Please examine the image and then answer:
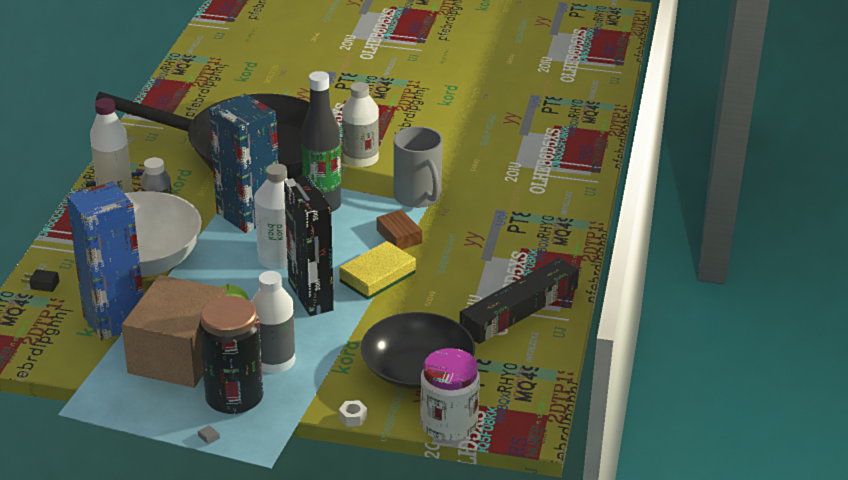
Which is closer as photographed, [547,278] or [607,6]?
[547,278]

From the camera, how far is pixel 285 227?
2.32m

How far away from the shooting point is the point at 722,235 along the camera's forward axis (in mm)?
3579

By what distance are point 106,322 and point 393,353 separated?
0.41m

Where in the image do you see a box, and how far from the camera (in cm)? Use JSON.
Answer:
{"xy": [519, 299], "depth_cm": 225.8}

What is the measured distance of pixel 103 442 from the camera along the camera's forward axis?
3191mm

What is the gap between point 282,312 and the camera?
2.12m

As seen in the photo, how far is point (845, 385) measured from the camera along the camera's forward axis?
3369 millimetres

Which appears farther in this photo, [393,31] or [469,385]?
[393,31]

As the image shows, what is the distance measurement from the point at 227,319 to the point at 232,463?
1178 mm

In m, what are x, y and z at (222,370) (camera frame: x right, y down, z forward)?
(-0.262, 0.170, 2.049)

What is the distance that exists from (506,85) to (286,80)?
39.6 centimetres

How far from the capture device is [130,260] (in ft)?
7.14

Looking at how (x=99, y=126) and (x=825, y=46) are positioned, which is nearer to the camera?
(x=99, y=126)

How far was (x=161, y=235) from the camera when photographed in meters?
2.42

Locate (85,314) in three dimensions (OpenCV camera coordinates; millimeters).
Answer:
(-484, 106, 2251)

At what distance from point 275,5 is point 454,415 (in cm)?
129.1

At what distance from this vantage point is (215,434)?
205.1 cm
